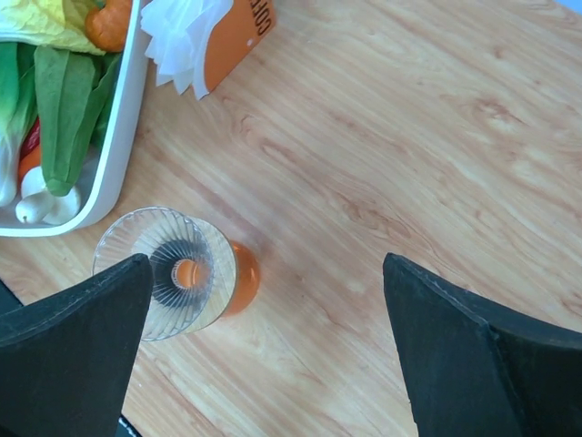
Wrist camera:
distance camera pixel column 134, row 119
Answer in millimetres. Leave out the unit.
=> 488
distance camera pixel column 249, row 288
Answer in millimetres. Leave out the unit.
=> 443
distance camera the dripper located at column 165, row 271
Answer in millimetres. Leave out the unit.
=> 337
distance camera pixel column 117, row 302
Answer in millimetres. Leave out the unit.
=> 113
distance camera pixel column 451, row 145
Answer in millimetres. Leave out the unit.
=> 462
